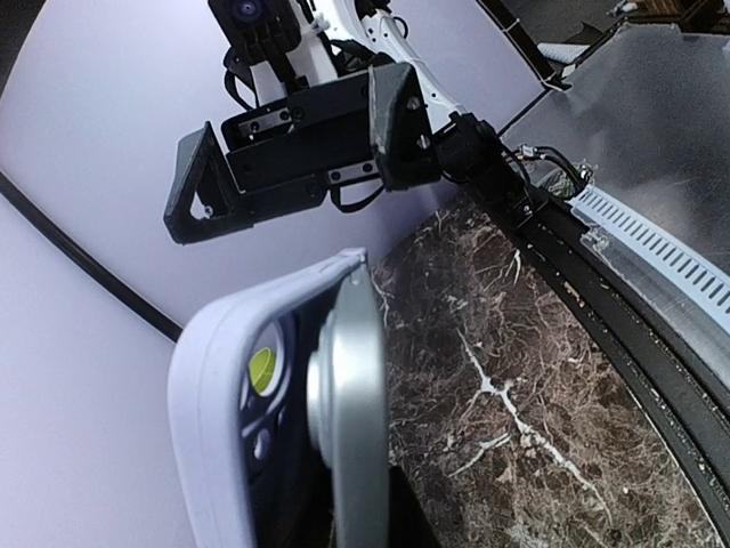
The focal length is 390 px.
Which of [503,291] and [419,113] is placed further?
[503,291]

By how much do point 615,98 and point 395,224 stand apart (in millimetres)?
495

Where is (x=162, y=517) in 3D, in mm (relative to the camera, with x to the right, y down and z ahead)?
(-359, 450, 571)

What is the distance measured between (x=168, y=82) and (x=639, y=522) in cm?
90.2

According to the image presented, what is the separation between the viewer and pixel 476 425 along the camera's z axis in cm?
34.7

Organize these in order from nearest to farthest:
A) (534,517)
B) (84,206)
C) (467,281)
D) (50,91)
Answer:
(534,517) → (467,281) → (50,91) → (84,206)

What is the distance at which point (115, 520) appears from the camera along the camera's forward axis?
1.638ft

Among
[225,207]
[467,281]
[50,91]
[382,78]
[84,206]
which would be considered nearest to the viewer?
[382,78]

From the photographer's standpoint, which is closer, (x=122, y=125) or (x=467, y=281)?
(x=467, y=281)

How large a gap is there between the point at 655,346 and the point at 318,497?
12.04 inches

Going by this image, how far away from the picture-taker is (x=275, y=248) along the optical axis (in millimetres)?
831

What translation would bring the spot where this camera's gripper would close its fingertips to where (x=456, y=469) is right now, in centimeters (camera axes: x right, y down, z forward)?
(9.2, 12.7, 23.5)

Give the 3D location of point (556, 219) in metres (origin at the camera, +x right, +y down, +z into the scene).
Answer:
(0.248, -0.068, 0.438)

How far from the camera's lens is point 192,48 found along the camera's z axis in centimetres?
61.2

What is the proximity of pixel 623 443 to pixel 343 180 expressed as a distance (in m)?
0.27

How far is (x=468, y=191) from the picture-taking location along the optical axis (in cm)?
66.4

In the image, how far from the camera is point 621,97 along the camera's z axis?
46.5 cm

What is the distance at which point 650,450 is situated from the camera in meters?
0.20

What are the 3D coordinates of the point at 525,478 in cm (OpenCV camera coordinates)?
(13.8, 16.5, 26.9)

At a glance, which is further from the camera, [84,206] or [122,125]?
[84,206]

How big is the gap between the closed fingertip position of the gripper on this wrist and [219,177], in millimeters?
177

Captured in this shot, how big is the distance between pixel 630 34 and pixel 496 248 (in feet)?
1.85

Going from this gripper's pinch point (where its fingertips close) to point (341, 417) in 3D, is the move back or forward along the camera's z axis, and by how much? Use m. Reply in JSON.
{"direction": "back", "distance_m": 0.040}

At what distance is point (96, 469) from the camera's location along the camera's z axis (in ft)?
1.77

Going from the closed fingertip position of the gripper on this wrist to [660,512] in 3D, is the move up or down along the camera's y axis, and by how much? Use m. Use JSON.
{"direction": "down", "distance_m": 0.100}

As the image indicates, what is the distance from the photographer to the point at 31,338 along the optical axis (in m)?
0.59

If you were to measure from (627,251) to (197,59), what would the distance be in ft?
2.46
